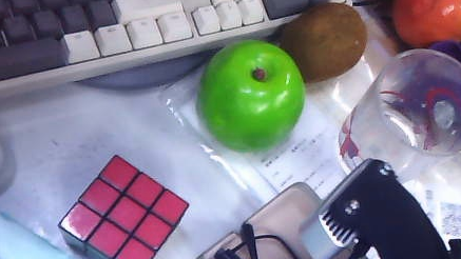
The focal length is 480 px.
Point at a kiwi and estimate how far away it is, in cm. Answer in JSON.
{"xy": [324, 41], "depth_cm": 37.0}
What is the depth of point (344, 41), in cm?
37.5
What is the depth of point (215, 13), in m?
0.371
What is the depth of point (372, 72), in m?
0.441
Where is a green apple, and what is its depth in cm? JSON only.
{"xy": [251, 92], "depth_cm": 32.8}
